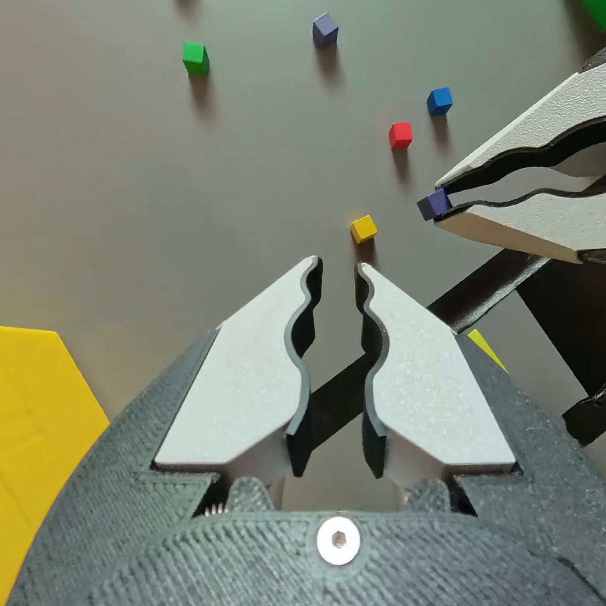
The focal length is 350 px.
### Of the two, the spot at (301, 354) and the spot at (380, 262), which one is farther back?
The spot at (380, 262).

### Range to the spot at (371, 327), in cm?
Roughly 10.5 centimeters.

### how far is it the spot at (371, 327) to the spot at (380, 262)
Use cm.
Roughly 9.8 centimeters.

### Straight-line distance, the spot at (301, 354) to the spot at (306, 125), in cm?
Roughly 15.6 centimeters.

